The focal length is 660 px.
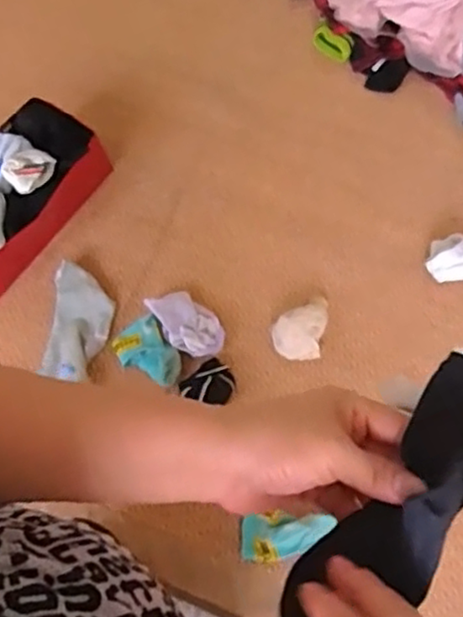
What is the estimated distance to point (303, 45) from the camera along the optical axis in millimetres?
1038

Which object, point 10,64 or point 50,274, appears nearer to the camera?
point 50,274

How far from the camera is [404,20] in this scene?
969 millimetres

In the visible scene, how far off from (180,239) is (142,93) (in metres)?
0.288

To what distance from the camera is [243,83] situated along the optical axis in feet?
3.477

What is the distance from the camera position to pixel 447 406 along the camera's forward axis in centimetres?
37.3

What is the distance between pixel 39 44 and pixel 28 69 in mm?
59

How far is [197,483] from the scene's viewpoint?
0.375 m

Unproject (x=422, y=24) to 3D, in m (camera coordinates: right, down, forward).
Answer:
(0.290, -0.433, 0.955)

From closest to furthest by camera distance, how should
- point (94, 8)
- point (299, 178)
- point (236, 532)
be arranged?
point (236, 532) < point (299, 178) < point (94, 8)

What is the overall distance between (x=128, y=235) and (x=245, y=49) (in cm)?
38.0

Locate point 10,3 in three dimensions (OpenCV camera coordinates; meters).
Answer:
(-0.390, -0.540, 1.151)

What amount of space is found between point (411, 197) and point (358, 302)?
0.679 ft

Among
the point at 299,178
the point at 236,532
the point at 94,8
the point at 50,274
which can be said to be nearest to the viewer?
the point at 236,532

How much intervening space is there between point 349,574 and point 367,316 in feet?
1.867

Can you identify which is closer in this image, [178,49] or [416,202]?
[416,202]

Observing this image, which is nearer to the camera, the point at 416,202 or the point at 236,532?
the point at 236,532

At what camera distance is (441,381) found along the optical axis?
14.86 inches

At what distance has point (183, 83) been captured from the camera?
1.078 metres

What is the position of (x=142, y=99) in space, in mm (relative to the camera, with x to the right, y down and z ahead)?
(-146, -345, 1072)

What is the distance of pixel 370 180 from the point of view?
1.015 meters

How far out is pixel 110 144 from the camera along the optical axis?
3.480 ft

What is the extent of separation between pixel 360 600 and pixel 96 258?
0.733 metres
